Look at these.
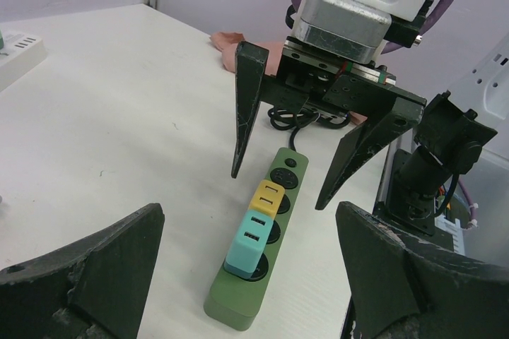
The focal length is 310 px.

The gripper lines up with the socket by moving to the left.
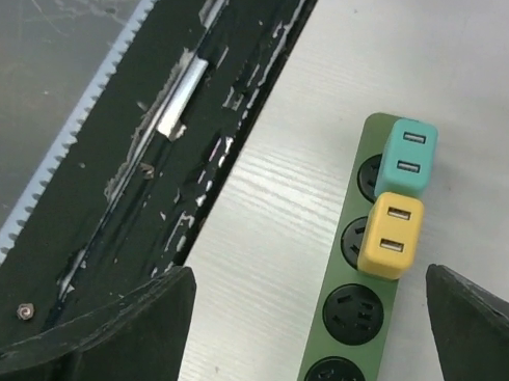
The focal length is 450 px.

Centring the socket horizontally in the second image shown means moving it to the left.
